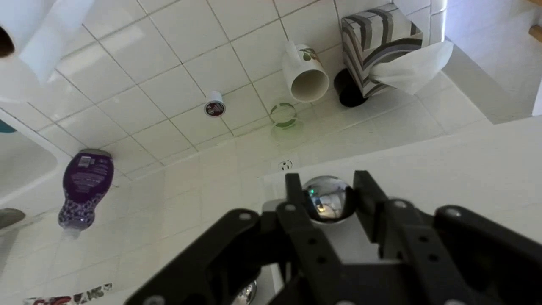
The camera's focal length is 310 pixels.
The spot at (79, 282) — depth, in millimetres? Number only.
752
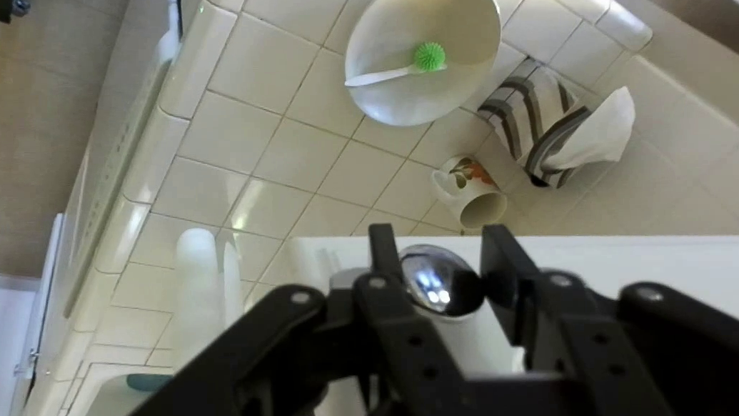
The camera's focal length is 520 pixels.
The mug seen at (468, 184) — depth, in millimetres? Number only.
817
